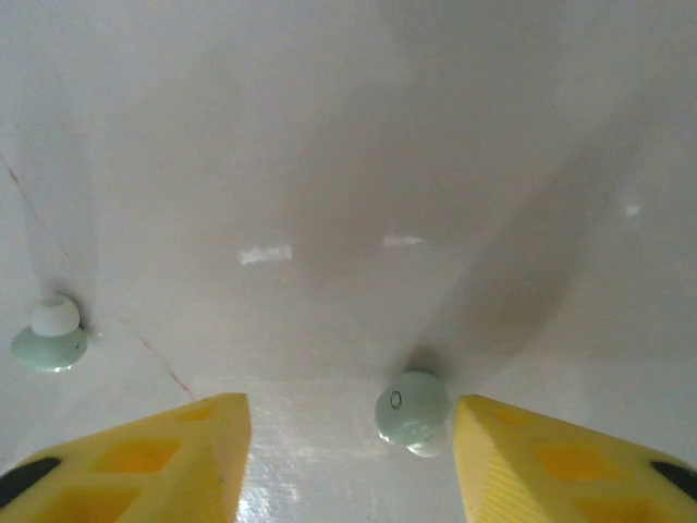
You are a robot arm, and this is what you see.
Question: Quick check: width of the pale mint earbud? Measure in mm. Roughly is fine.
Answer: Looks like 17 millimeters.

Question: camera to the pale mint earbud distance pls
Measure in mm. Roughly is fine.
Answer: Close to 103 millimeters.

